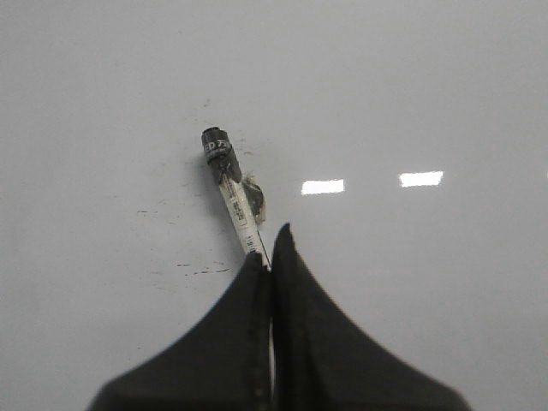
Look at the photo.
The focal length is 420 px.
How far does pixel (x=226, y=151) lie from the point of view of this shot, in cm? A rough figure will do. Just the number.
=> 29
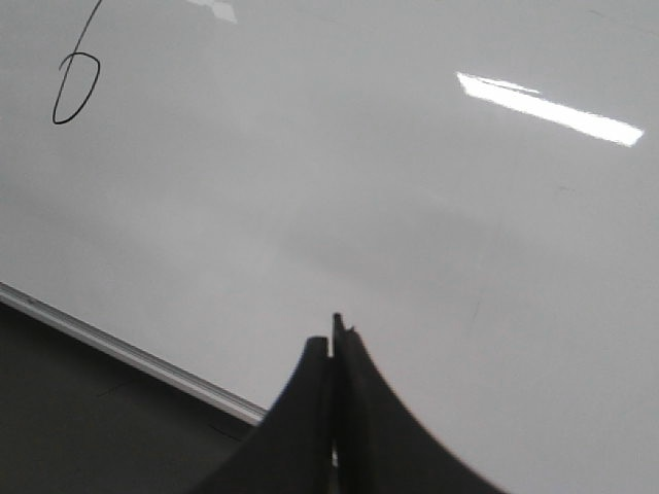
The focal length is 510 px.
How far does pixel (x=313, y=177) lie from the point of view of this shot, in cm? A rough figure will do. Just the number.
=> 36
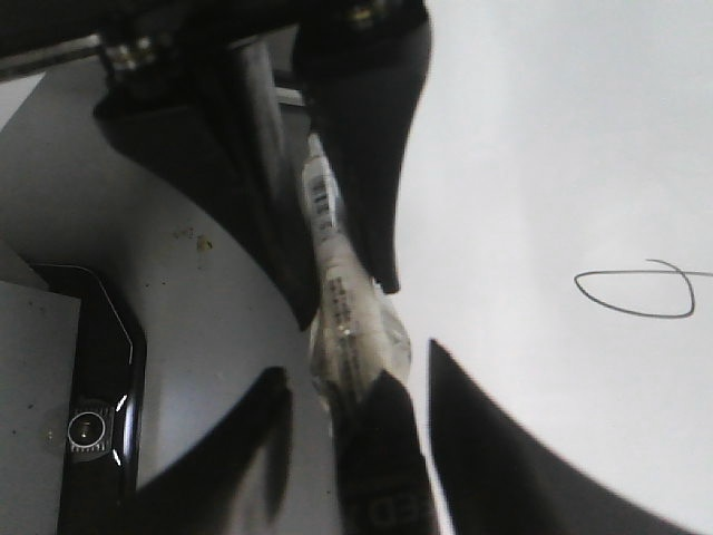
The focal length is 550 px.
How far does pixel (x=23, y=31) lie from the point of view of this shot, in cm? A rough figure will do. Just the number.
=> 10
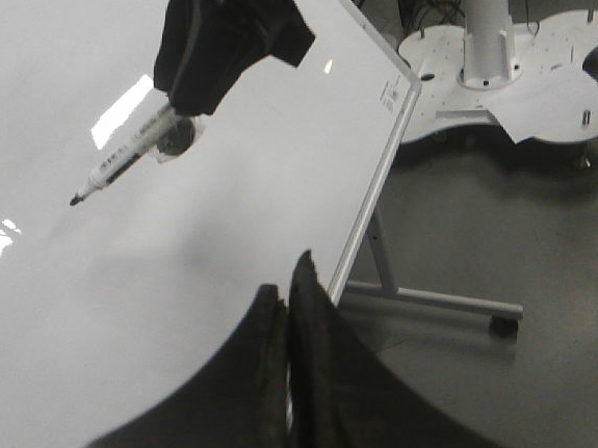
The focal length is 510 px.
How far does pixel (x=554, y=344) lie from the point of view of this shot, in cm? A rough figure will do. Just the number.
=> 122
